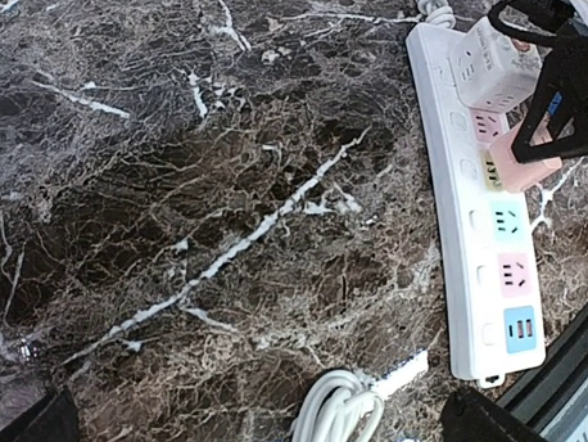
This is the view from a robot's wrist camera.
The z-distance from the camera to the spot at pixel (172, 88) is 31 cm.
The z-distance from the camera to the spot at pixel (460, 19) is 42 cm.
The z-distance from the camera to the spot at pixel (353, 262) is 31 cm.
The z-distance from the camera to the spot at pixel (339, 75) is 35 cm.
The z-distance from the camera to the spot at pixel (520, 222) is 32 cm.
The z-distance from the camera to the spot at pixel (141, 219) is 28 cm.
